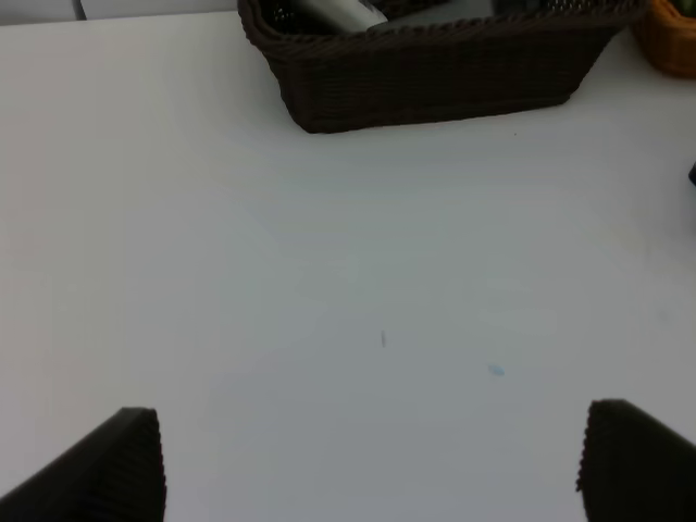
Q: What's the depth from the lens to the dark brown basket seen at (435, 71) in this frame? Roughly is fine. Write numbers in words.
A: fifty centimetres
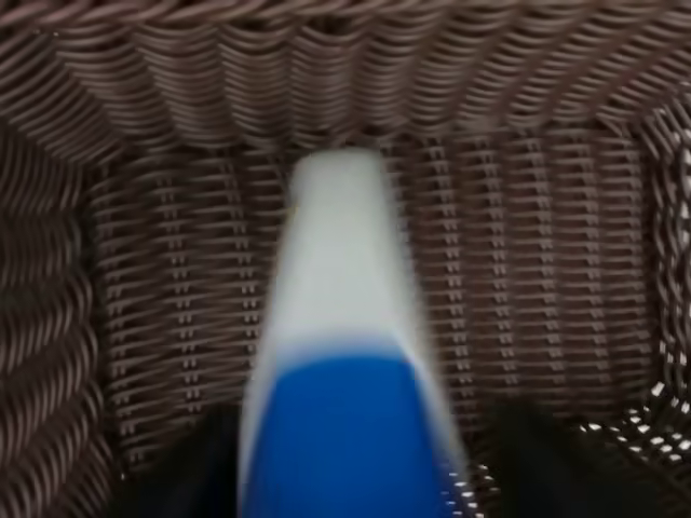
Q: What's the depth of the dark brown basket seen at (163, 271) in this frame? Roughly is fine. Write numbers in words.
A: twenty-five centimetres
